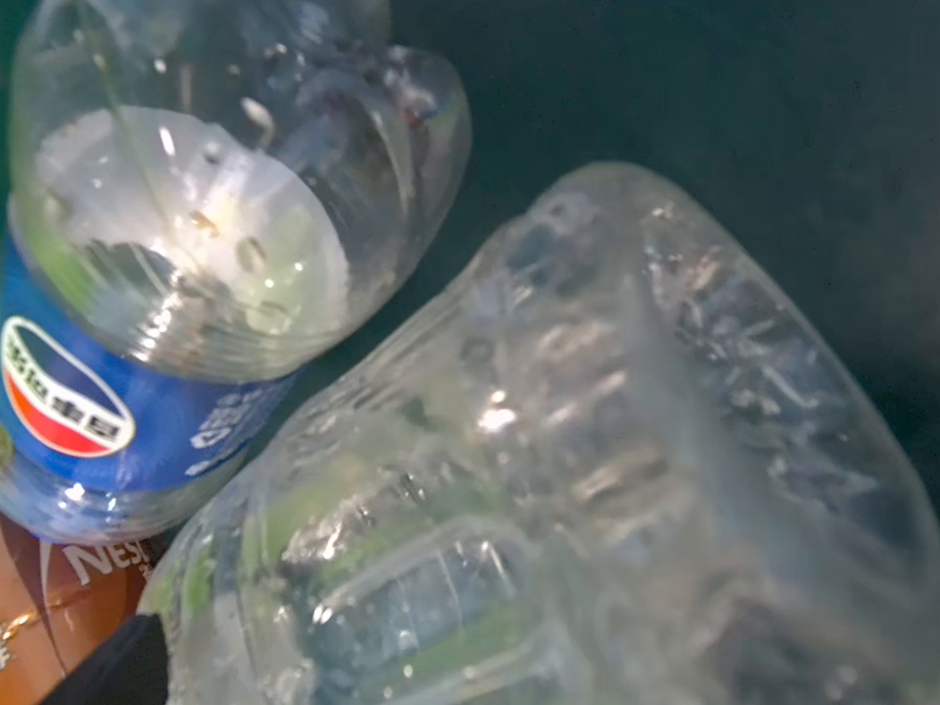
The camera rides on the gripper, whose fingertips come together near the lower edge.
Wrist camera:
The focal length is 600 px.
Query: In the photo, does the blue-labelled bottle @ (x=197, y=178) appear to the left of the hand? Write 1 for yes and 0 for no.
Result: 1
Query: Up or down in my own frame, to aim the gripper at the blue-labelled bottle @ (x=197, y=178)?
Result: up
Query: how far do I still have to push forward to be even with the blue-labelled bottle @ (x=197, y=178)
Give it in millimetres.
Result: 12mm
